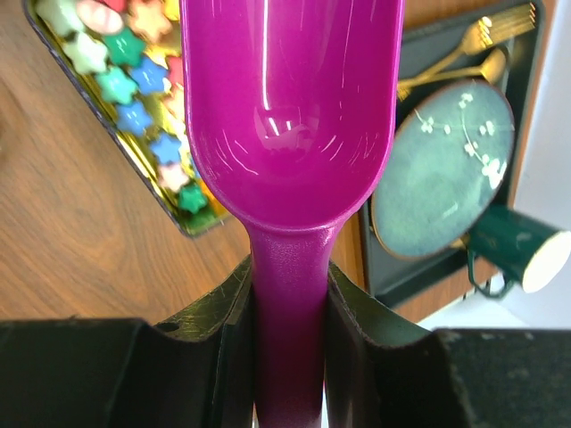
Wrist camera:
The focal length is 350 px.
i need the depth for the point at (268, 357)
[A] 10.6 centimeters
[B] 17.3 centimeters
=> A
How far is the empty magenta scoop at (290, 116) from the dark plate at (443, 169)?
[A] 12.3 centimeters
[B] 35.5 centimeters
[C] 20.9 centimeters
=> B
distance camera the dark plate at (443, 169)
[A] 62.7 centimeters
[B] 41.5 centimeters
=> B
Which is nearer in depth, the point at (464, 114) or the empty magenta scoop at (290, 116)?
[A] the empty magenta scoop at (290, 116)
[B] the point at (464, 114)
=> A
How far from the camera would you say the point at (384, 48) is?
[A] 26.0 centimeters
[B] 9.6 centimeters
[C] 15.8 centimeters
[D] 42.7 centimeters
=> B
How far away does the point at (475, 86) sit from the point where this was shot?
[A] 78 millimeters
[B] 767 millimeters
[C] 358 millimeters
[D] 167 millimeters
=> C
